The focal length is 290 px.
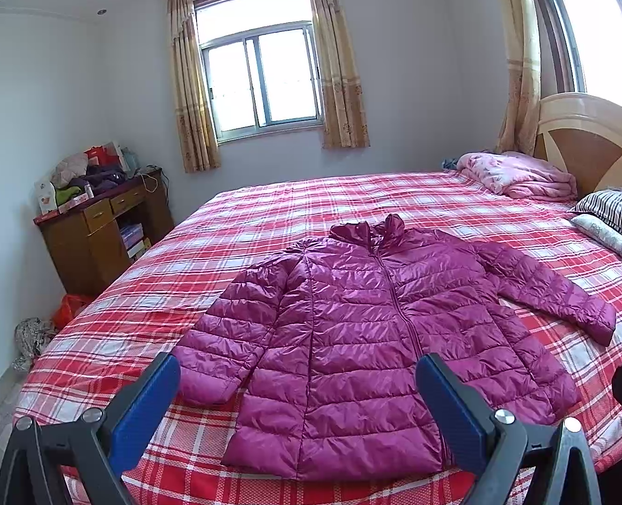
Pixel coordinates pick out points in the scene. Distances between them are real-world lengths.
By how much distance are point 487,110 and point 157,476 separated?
2591 millimetres

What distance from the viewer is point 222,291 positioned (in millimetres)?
593

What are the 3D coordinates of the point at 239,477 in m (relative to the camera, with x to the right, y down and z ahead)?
(-0.074, 0.239, 0.226)

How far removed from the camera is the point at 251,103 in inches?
87.42

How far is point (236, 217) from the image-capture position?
108.5cm

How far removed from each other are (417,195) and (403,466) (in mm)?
1023

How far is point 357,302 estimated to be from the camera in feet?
1.555

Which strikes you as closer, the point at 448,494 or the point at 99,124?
the point at 448,494

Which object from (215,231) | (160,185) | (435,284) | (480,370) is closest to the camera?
(480,370)

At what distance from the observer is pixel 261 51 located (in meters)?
2.016

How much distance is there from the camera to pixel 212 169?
7.758 ft

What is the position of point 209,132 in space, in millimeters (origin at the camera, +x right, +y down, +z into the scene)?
(-852, -1039, 2177)

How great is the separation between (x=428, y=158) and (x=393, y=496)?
248.1cm

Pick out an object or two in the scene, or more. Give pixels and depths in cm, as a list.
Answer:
- brown wooden desk [109,232]: 160.6 cm

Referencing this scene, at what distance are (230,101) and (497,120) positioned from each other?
220.3cm

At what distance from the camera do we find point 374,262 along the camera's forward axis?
605mm

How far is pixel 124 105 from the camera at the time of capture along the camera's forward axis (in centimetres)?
206.0

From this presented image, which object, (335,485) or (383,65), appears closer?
(335,485)
